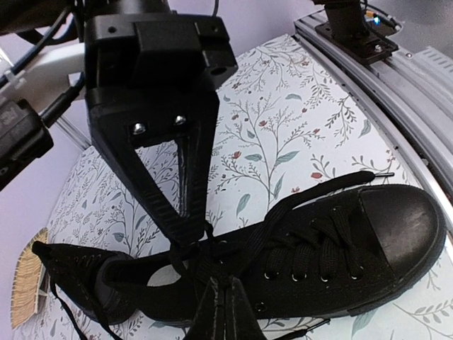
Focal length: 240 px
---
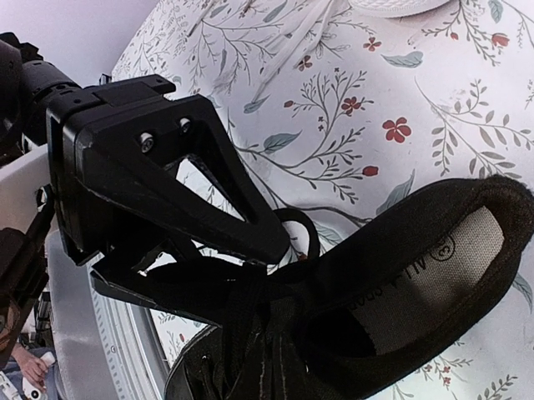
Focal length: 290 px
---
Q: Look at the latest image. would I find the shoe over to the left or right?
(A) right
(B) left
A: A
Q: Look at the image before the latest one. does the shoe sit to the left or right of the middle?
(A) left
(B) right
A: A
